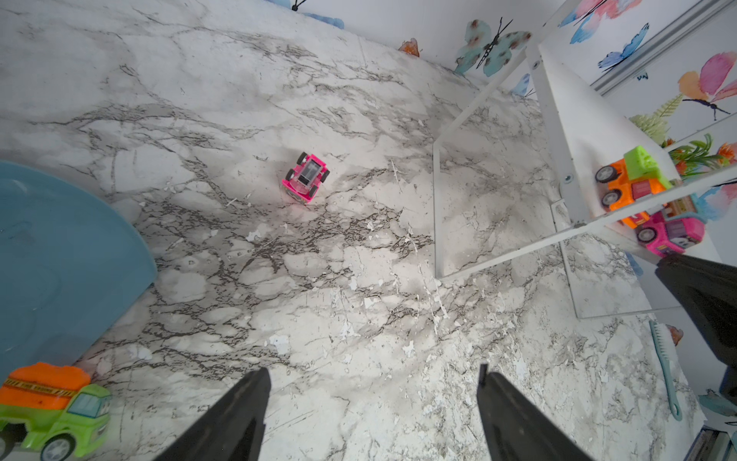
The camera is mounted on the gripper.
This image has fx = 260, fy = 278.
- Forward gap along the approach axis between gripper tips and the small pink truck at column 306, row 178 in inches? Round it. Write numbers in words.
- seven inches
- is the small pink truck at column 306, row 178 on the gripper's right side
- no
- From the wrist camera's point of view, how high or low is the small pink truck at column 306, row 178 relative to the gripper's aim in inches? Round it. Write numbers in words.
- up: one inch
